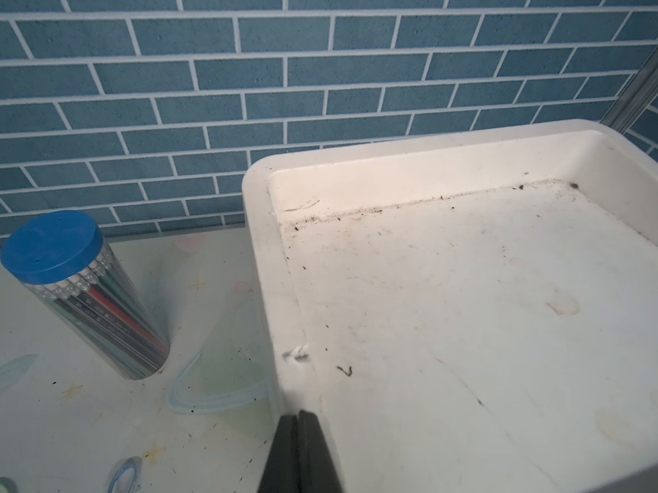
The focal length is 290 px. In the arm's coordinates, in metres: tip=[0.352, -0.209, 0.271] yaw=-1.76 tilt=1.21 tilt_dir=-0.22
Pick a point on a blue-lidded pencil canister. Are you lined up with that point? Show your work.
Blue-lidded pencil canister: at (56, 253)
Going straight down, the gripper lands at: (297, 417)
Gap right in the picture ≈ -0.184 m
Gap up in the picture ≈ 0.128 m
Picture right, in the arm's axes = (cos(yaw), sin(yaw)) = (cos(-1.76), sin(-1.76)) = (-0.188, -0.982)
Picture up, in the arm's axes = (-sin(yaw), cos(yaw)) = (0.982, -0.188)
Move = gap right × picture right + gap up × picture up = -0.184 × (-0.188, -0.982) + 0.128 × (0.982, -0.188) = (0.160, 0.157) m
Target = tip + move = (0.352, -0.209) + (0.160, 0.157) = (0.512, -0.052) m
Distance to move = √(0.160² + 0.157²) = 0.224 m
Lined up (within 0.02 m)? 0.224 ≥ 0.02, so no
